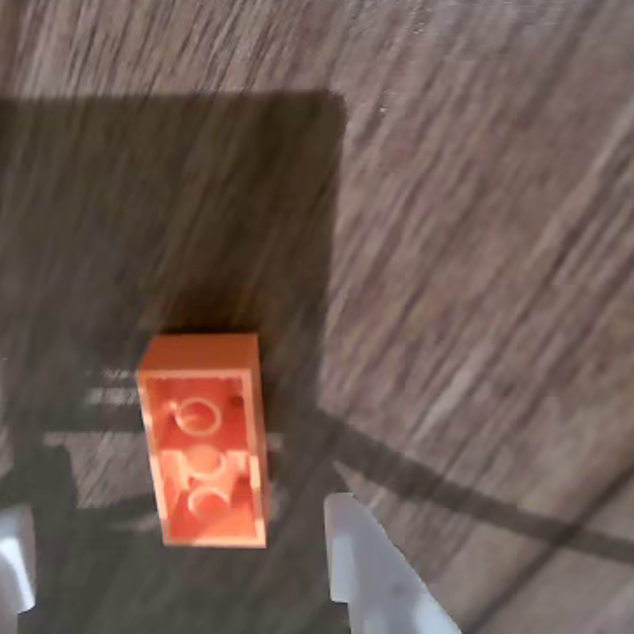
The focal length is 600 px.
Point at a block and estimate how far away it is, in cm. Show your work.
Pixel: (198, 379)
Edge pixels: (196, 336), (212, 545)
Size in the image = sqrt((212 - 196)^2 + (545 - 336)^2) = 210 px
True size ≈ 3.7 cm
Depth = focal length * true size / size in the image = 600 * 3.7 / 210 = 10.6 cm
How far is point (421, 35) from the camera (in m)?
0.087
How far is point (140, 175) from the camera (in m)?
0.099
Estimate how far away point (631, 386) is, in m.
0.103
